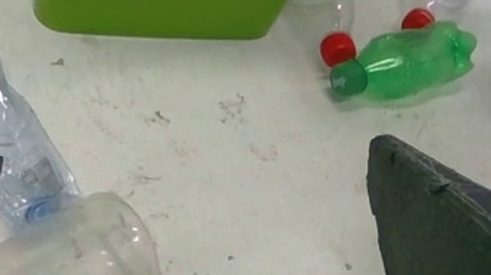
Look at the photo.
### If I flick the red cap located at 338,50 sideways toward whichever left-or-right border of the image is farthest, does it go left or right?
Left.

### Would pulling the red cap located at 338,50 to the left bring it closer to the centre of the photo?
Yes.

